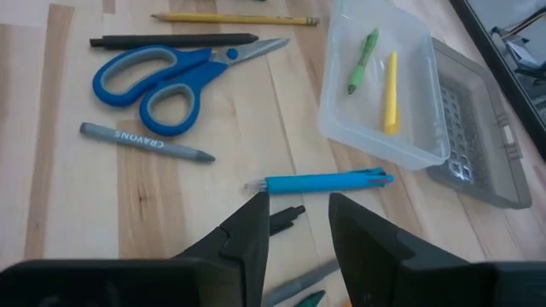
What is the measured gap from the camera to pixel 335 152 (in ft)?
0.86

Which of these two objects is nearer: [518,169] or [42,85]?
[42,85]

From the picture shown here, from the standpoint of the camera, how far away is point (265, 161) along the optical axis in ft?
0.75

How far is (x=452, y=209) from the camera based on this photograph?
297 mm

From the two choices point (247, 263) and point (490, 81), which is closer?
point (247, 263)

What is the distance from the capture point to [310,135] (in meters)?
0.26

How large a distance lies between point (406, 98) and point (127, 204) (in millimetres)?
309

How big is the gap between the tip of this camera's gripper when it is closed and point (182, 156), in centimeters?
11.8

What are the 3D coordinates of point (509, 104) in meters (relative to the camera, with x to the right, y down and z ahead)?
(0.402, -0.086, 0.466)

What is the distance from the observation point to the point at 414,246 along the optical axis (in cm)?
6.4

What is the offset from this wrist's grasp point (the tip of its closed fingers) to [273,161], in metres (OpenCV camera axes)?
(-0.011, -0.013, 0.121)

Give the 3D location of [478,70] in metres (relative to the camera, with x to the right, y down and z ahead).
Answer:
(0.300, -0.125, 0.402)

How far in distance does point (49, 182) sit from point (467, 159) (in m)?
0.41

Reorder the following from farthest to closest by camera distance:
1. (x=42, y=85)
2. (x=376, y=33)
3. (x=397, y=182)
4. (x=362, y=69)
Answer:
(x=376, y=33), (x=362, y=69), (x=397, y=182), (x=42, y=85)

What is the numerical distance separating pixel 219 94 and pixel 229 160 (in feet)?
0.20

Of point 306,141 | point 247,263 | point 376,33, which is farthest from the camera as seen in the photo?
point 376,33

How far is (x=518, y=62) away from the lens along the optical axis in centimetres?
266.3

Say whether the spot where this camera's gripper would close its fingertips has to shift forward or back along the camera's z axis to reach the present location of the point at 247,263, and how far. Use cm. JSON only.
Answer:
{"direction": "back", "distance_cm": 4.7}

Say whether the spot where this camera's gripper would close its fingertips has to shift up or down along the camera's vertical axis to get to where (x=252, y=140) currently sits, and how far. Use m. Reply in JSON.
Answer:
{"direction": "up", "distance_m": 0.031}

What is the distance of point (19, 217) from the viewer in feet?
0.49

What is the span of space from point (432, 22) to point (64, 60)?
53.7 cm

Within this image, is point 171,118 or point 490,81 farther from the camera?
point 490,81

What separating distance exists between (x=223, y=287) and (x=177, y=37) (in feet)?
0.78

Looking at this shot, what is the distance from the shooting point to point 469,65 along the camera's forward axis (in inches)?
15.73

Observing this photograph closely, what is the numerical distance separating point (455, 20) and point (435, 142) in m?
0.39

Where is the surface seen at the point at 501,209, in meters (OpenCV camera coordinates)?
(0.276, 0.066, 0.333)

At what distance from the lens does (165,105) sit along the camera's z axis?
212 millimetres
